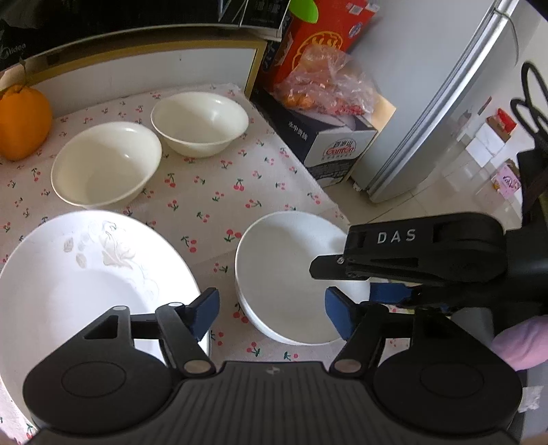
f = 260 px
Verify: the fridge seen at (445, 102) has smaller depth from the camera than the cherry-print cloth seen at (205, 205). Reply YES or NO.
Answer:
NO
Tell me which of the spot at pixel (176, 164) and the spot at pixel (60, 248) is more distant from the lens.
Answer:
spot at pixel (176, 164)
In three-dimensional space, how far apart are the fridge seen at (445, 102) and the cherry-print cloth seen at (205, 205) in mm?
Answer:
609
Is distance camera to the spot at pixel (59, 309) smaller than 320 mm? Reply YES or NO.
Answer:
YES
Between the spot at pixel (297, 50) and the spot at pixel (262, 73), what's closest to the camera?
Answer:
spot at pixel (297, 50)
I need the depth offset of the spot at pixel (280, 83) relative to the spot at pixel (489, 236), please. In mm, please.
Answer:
489
